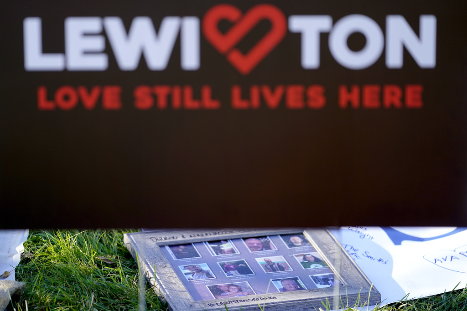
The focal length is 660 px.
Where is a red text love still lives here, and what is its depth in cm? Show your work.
Position in the image: (236, 98)
Endpoints: (37, 98), (421, 95)
Apparent size = √((421 - 37)² + (98 - 95)²) = 384 px
Actual size ≈ 51.7 cm
Distance from the camera = focal length × actual size / apparent size = 660 × 51.7 / 384 = 88.9 cm
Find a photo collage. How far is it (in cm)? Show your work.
Position in the image: (249, 267)
Endpoints: (173, 267), (329, 267)
Apparent size = 329 - 173 = 156 px
Actual size ≈ 26.9 cm
Distance from the camera = focal length × actual size / apparent size = 660 × 26.9 / 156 = 113.8 cm
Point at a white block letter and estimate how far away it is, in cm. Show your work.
Position in the image: (142, 41)
Endpoints: (109, 41), (174, 41)
Apparent size = 174 - 109 = 65 px
Actual size ≈ 8.7 cm
Distance from the camera = focal length × actual size / apparent size = 660 × 8.7 / 65 = 88.3 cm
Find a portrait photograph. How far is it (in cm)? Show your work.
Position in the image: (231, 290)
Endpoints: (209, 290), (252, 289)
Apparent size = √((252 - 209)² + (290 - 289)²) = 43 px
Actual size ≈ 7.1 cm
Distance from the camera = focal length × actual size / apparent size = 660 × 7.1 / 43 = 109.0 cm
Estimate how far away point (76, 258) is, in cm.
122.6
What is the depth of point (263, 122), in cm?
88.6
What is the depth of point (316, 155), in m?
0.89
